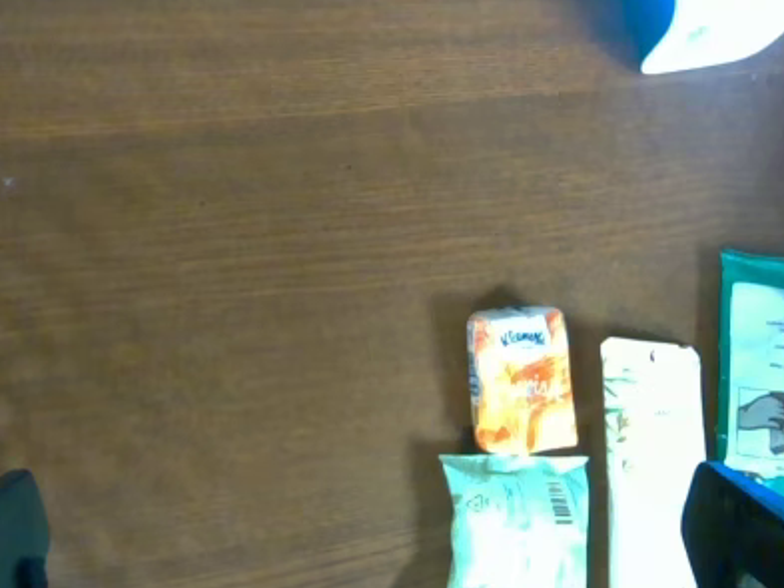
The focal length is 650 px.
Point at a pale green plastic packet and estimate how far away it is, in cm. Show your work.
Location: (519, 495)
Opposite edges: (453, 543), (585, 543)
Span in the image = 585 − 453 = 132 px
Physical span ≈ 7.0 cm
Distance = focal length × physical span ÷ span in the image = 650 × 7.0 ÷ 132 = 34.5 cm
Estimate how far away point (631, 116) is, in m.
0.407
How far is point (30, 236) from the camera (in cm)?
35.2
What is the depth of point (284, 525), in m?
0.353
